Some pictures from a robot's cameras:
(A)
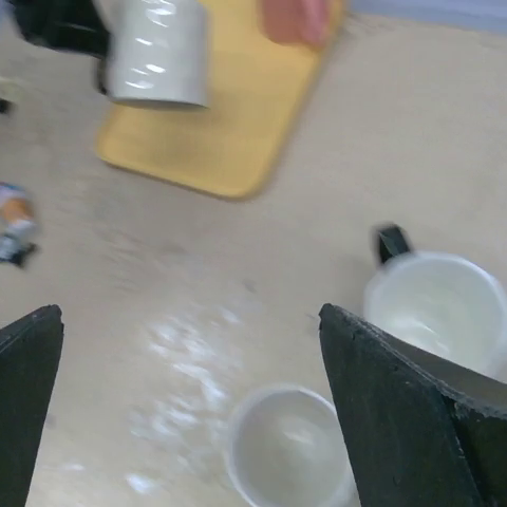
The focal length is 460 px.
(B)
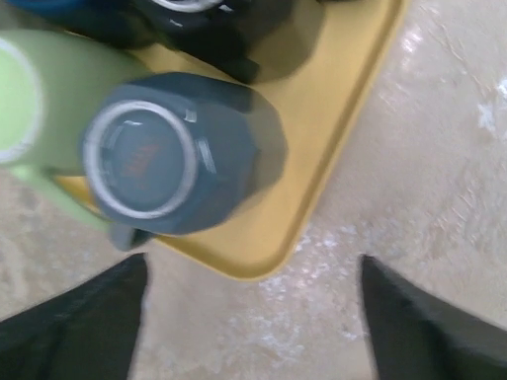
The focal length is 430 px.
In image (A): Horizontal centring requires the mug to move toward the right.
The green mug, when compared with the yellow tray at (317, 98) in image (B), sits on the left.
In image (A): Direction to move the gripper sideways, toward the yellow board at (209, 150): right.
